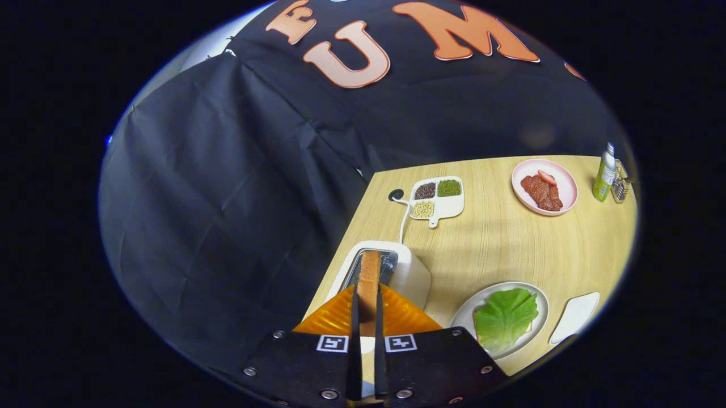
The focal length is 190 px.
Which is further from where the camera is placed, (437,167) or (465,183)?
(437,167)

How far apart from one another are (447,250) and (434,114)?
0.531 meters

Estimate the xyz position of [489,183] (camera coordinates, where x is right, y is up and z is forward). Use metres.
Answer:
(0.347, 0.092, 0.446)

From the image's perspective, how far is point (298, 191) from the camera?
2.884 feet

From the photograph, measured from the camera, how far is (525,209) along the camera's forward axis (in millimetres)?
335

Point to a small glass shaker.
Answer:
(620, 187)

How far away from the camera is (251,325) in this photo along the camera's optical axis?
564mm

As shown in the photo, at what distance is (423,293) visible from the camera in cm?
31.6

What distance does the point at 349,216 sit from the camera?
105.4 centimetres

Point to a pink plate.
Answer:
[567,187]

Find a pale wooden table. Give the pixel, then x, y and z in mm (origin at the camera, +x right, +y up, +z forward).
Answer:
(510, 249), at (307, -95, 307)

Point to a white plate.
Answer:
[539, 300]

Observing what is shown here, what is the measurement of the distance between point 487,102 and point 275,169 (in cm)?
91.3

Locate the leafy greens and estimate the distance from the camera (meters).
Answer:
[505,317], 0.201 meters

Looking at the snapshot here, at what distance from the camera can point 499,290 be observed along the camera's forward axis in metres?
0.250

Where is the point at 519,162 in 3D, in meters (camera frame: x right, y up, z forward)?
(0.467, 0.172, 0.415)

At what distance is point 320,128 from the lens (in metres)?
0.822

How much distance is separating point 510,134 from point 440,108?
0.272 meters

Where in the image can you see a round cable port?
(396, 194)

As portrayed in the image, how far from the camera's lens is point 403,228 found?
1.674 ft

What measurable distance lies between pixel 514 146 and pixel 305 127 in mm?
920

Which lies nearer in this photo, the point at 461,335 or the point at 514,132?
the point at 461,335

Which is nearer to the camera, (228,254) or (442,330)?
(442,330)
